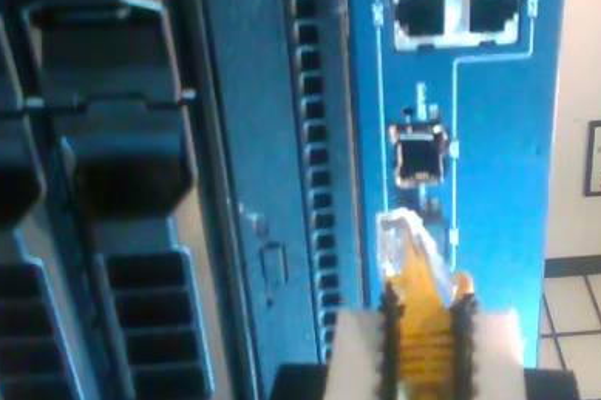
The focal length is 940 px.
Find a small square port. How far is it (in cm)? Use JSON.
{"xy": [419, 144], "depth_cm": 20.6}
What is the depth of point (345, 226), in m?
0.202
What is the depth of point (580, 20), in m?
2.585
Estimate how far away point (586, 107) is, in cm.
271.8
